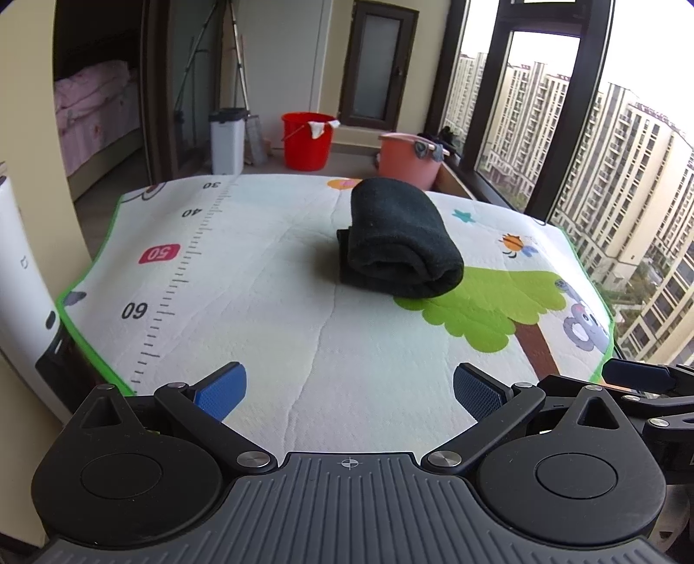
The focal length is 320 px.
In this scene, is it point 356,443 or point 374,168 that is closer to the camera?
point 356,443

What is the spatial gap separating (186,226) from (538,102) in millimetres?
1405

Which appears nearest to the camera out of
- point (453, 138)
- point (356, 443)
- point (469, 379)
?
point (469, 379)

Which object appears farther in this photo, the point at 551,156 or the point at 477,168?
the point at 477,168

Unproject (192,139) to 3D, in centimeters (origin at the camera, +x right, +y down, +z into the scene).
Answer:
(-103.7, -97.6, 183.6)

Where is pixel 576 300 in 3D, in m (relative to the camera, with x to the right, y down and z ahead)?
(0.337, 0.022, 0.397)

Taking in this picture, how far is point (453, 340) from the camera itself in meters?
0.32

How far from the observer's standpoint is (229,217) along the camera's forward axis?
1.525 ft

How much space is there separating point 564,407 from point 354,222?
0.28 metres

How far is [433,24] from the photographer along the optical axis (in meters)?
1.63

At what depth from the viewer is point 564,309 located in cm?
37.7

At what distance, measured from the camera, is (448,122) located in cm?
198.2

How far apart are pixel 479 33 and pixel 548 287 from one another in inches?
78.77

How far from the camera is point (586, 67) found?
68.0 centimetres

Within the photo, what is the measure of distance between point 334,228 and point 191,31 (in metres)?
1.98

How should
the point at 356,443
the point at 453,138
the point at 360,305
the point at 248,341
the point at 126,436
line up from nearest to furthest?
the point at 126,436
the point at 356,443
the point at 248,341
the point at 360,305
the point at 453,138

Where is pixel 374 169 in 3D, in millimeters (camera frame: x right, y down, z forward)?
(176, -765, 2051)

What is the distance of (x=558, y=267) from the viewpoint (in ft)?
1.60

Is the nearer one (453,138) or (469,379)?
(469,379)

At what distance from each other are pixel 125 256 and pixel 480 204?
0.68 m

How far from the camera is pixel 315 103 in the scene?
2.00m

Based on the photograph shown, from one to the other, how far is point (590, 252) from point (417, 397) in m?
1.02

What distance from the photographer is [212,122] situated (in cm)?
147.5
